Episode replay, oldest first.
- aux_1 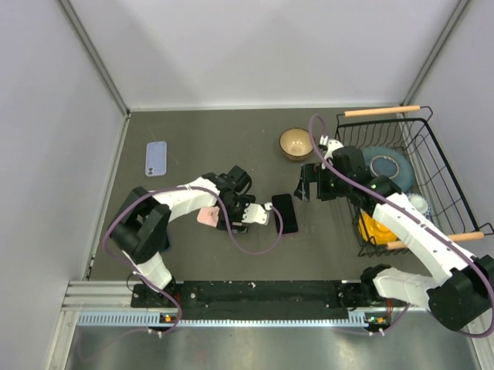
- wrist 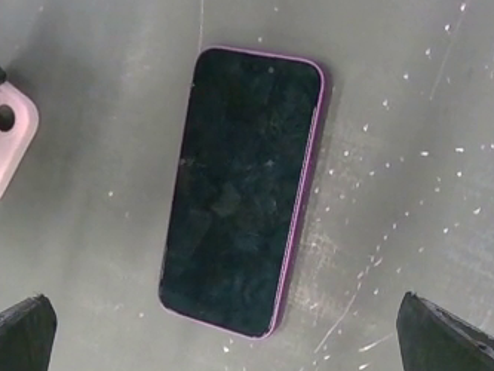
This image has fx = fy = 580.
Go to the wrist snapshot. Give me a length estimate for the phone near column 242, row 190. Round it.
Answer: 14 centimeters
